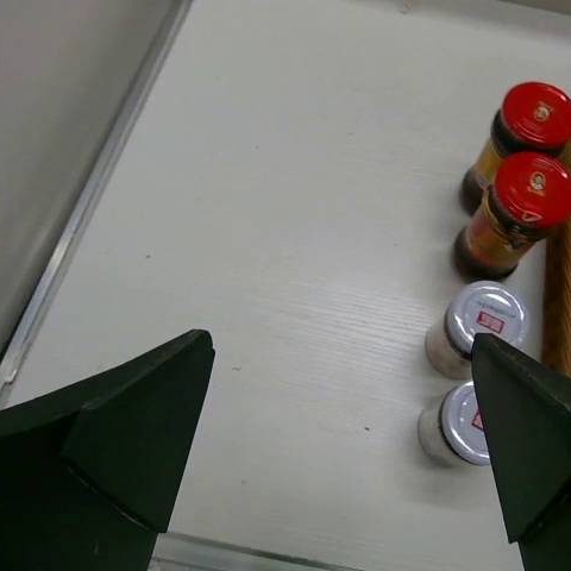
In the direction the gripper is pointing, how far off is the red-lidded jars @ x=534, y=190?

20.0 centimeters

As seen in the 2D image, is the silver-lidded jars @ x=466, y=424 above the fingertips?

no

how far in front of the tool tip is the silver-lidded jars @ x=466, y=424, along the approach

5.4 centimeters

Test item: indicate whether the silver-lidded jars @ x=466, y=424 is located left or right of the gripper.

right

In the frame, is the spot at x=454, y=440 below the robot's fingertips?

yes

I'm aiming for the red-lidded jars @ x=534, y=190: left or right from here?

right

